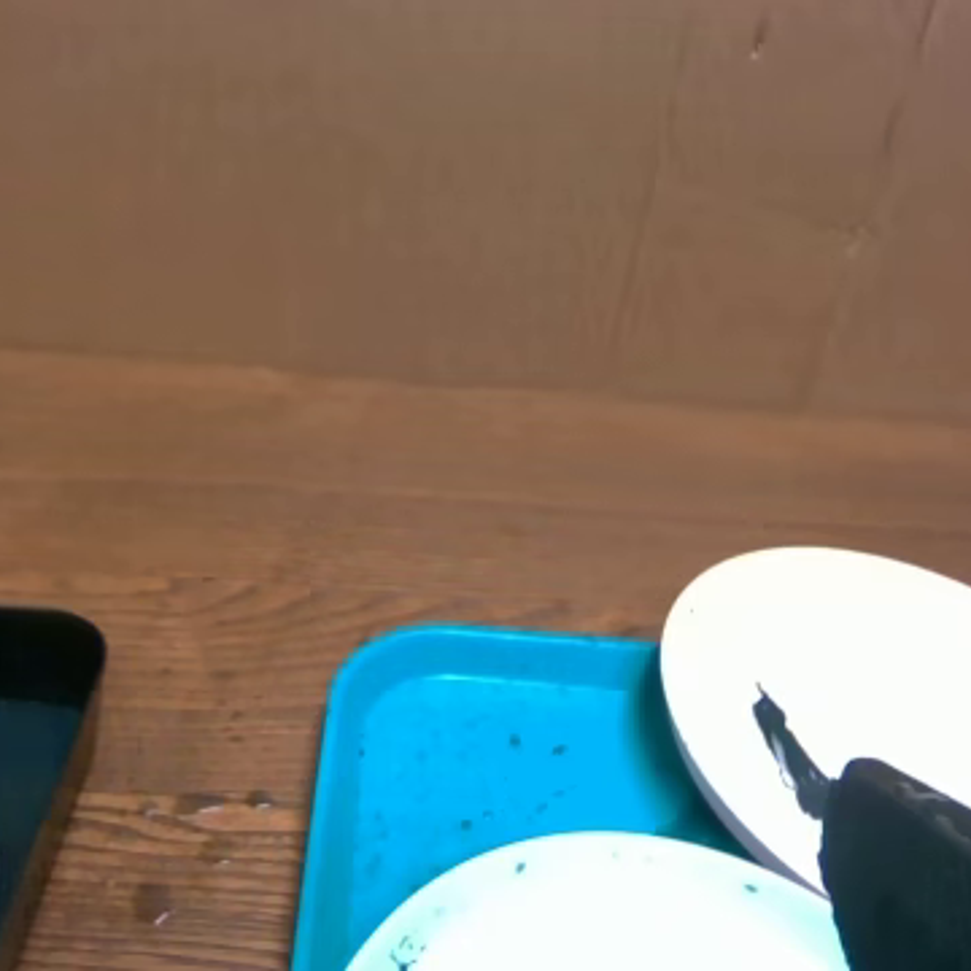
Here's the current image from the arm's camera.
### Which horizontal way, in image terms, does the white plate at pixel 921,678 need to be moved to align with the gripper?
left

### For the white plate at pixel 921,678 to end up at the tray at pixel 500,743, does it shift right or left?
left

